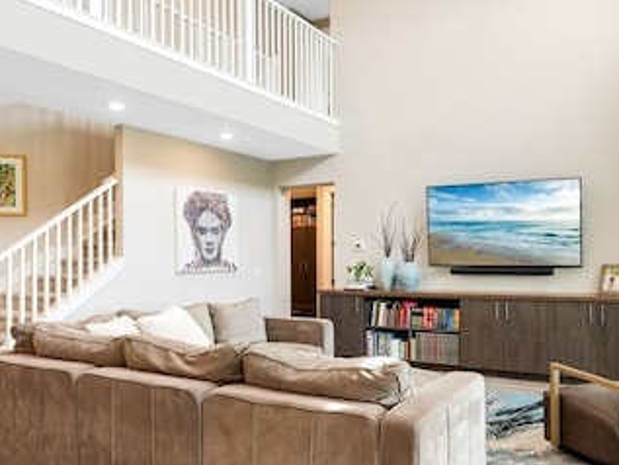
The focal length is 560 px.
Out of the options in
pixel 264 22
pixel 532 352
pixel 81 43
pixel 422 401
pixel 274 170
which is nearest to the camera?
pixel 422 401

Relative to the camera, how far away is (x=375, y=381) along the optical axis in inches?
83.8

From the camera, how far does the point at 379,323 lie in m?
6.13

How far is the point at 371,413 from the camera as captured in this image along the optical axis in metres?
2.03

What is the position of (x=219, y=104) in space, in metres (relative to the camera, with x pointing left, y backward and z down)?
(0.78, -5.33, -1.16)

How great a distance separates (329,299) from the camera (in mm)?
6432

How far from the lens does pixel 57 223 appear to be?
18.1ft

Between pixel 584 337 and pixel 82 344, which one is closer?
pixel 82 344

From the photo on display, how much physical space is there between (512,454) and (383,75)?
185 inches

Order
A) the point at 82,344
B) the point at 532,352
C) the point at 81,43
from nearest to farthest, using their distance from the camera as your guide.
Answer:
the point at 82,344 → the point at 81,43 → the point at 532,352

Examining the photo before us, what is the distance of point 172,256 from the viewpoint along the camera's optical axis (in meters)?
6.31

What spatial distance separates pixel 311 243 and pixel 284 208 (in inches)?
88.0

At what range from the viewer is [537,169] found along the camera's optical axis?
18.2 feet

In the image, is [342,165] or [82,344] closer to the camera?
[82,344]

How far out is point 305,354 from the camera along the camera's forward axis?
251cm

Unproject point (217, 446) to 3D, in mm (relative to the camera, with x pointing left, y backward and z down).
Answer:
(374, -2392, 909)

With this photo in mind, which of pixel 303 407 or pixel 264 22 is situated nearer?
pixel 303 407

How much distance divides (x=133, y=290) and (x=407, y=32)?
4.15m

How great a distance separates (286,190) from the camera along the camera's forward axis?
7798 millimetres

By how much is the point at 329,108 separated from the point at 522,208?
2697mm

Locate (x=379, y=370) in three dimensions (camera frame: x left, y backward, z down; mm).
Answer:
(-285, -2154, 542)

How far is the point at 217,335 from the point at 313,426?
344cm

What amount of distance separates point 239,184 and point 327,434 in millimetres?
5408
